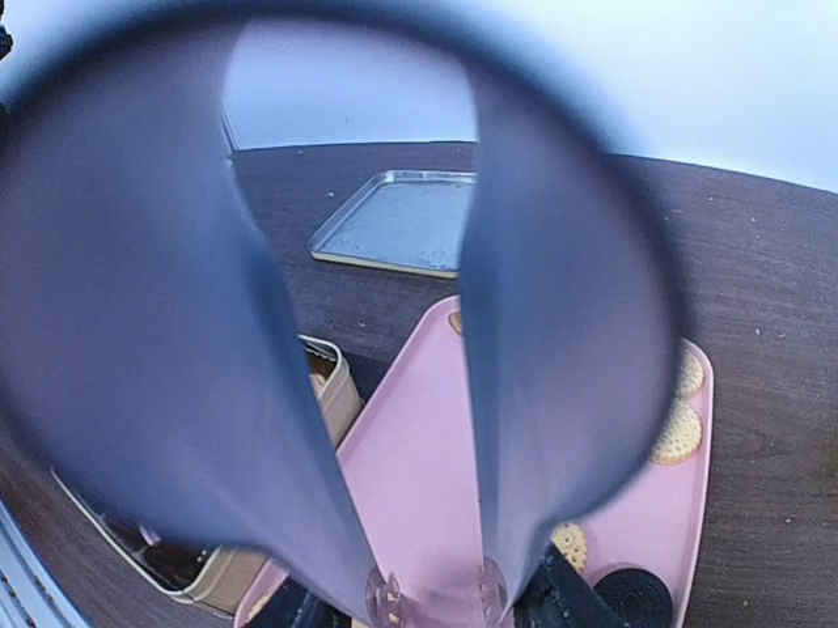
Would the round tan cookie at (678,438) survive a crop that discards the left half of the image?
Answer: yes
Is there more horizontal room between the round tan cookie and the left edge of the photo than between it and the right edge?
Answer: yes
